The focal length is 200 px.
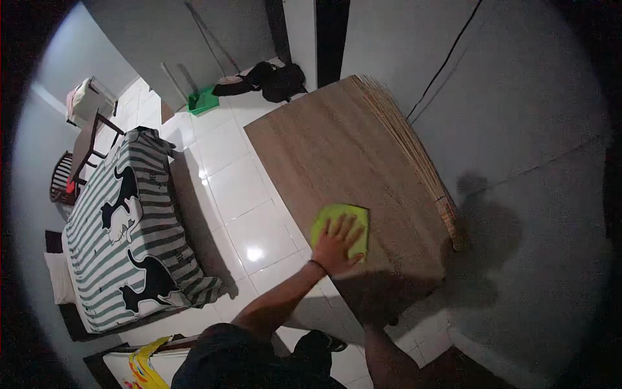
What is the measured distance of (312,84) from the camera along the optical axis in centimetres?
121.6

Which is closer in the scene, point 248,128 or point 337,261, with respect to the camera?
point 337,261

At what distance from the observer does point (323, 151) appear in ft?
2.00

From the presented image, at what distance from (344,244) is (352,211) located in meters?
0.10

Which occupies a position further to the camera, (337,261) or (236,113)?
(236,113)

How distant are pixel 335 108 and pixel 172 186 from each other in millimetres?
1405

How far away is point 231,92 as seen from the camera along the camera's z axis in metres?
1.62

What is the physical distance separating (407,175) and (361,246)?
26.5cm

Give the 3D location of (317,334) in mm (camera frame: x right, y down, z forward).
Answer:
(18, 988, 1148)

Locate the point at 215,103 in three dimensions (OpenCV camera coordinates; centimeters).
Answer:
(-95.0, -86.5, 160.2)

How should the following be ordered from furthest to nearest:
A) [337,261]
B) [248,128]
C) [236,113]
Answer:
[236,113], [248,128], [337,261]

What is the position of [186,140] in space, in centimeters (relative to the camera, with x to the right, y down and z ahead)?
(-119.7, -49.6, 152.9)

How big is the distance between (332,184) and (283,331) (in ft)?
3.61

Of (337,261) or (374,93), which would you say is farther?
(374,93)

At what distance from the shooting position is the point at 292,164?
60.3cm

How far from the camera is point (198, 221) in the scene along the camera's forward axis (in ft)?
4.26

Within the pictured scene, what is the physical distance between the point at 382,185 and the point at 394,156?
0.11 m

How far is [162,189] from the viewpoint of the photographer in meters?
1.13

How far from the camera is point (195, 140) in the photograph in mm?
1514

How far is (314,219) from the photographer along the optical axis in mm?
567

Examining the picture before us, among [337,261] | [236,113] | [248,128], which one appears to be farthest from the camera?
[236,113]

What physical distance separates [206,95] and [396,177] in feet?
6.36

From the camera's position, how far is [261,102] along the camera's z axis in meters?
1.57
